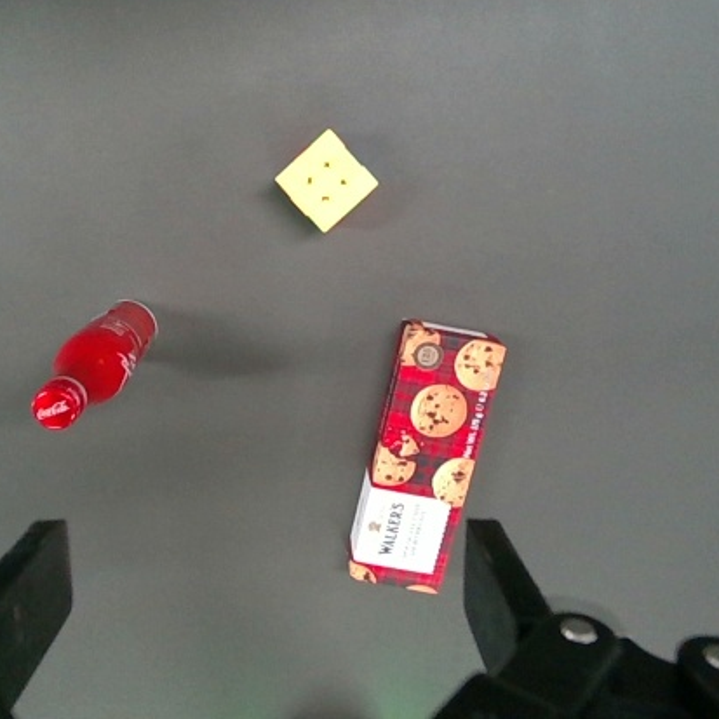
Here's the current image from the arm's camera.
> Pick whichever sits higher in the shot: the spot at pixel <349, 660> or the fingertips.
the fingertips
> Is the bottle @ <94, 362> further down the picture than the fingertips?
no
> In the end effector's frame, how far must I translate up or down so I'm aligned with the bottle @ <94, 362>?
down by 0.027 m
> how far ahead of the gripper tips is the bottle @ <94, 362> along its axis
roughly 0.298 m
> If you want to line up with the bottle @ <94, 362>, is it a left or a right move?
left
